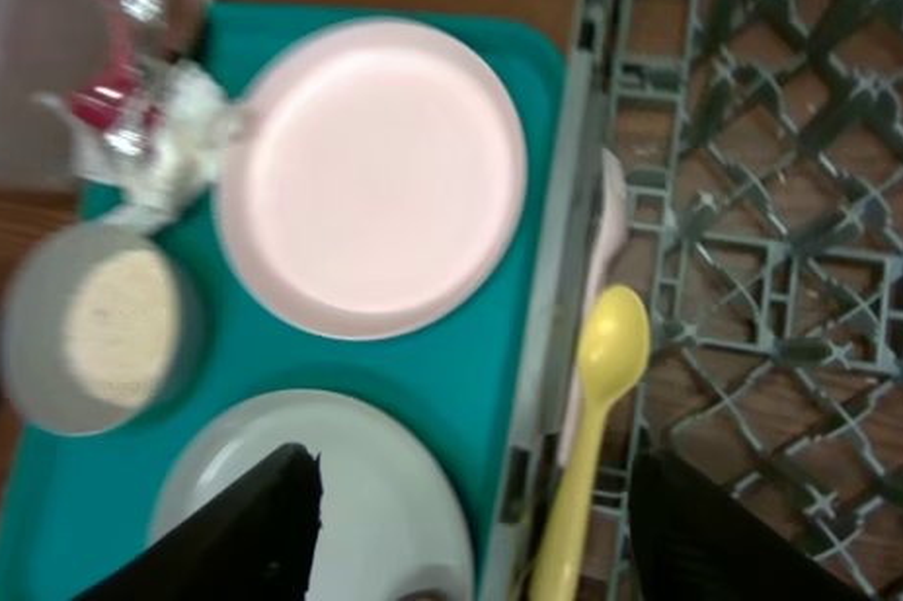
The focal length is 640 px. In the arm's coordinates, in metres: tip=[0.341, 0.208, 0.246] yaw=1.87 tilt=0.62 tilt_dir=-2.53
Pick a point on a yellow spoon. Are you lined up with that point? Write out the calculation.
Yellow spoon: at (615, 346)
Going straight down, the gripper lands at: (565, 391)
Offset right in the picture ≈ 0.023 m
Offset up in the picture ≈ 0.019 m
Picture right, in the arm's axes = (cos(yaw), sin(yaw)) = (cos(1.87), sin(1.87)) = (-0.295, 0.956)
Picture up, in the arm's axes = (-sin(yaw), cos(yaw)) = (-0.956, -0.295)
Move = offset right × picture right + offset up × picture up = 0.023 × (-0.295, 0.956) + 0.019 × (-0.956, -0.295) = (-0.025, 0.016) m
Target = tip + move = (0.341, 0.208) + (-0.025, 0.016) = (0.316, 0.224) m
Distance to move = √((-0.025)² + 0.016²) = 0.030 m
Lined up (within 0.02 m)? 0.030 ≥ 0.02, so no
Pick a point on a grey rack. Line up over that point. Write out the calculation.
Grey rack: at (864, 162)
Going straight down, the gripper lands at: (565, 391)
Offset right in the picture ≈ 0.147 m
Offset up in the picture ≈ 0.111 m
Picture right, in the arm's axes = (cos(yaw), sin(yaw)) = (cos(1.87), sin(1.87)) = (-0.295, 0.956)
Picture up, in the arm's axes = (-sin(yaw), cos(yaw)) = (-0.956, -0.295)
Move = offset right × picture right + offset up × picture up = 0.147 × (-0.295, 0.956) + 0.111 × (-0.956, -0.295) = (-0.149, 0.108) m
Target = tip + move = (0.341, 0.208) + (-0.149, 0.108) = (0.192, 0.316) m
Distance to move = √((-0.149)² + 0.108²) = 0.184 m
Already lined up (within 0.02 m)? 0.184 ≥ 0.02, so no
